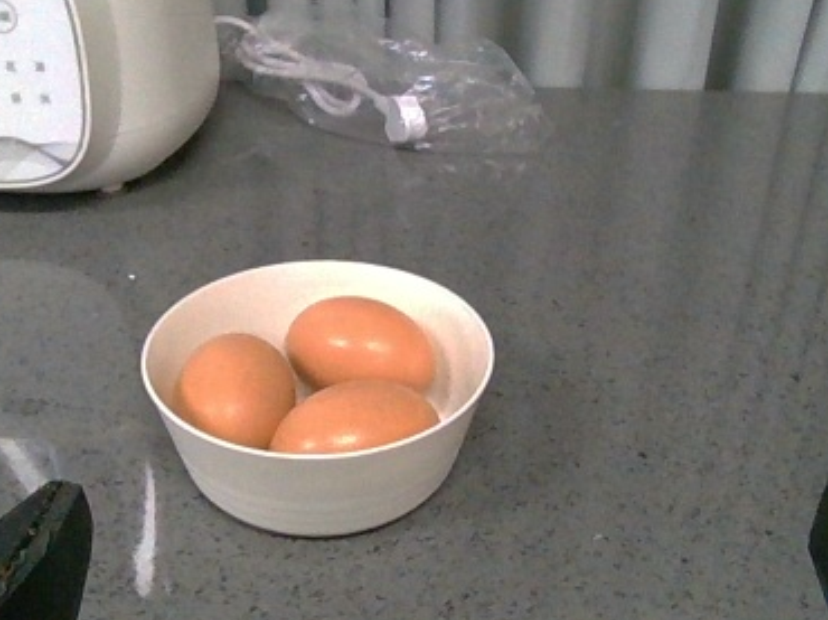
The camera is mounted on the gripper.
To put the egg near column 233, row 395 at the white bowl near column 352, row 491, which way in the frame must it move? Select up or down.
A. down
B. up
A
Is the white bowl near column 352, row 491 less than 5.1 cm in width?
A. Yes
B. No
B
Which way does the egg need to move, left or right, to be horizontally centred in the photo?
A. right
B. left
A
